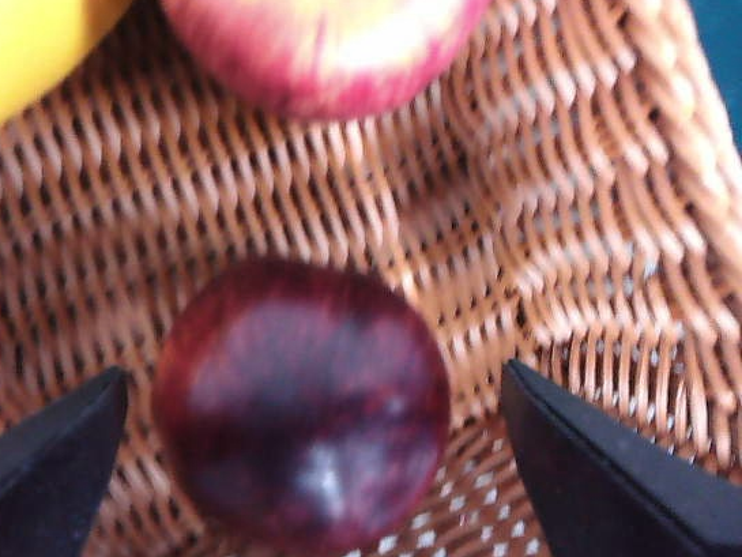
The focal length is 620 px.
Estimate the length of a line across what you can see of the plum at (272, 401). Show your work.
Physical span ≈ 5.7 cm
Edge pixels: (154, 377), (446, 436)
Span in pixels = sqrt((446 - 154)^2 + (436 - 377)^2) = 298 px
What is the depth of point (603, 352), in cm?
15.5
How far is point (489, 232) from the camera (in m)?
0.174
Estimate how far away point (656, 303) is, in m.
0.139
